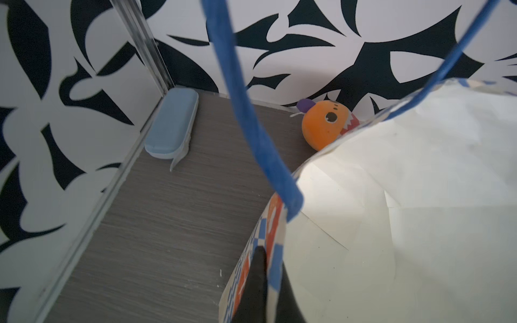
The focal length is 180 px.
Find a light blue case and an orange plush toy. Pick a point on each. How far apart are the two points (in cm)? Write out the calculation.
Light blue case: at (167, 139), depth: about 38.4 cm
Orange plush toy: at (329, 119), depth: about 36.8 cm
Gap in the image plane: about 34.1 cm
Depth gap = 38.4 - 36.8 = 1.6 cm
Total distance = sqrt(gap in the image plane^2 + depth gap^2) = sqrt(34.1^2 + 1.6^2) = 34.1 cm
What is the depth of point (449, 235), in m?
0.20
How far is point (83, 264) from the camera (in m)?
0.31
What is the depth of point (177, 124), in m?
0.40
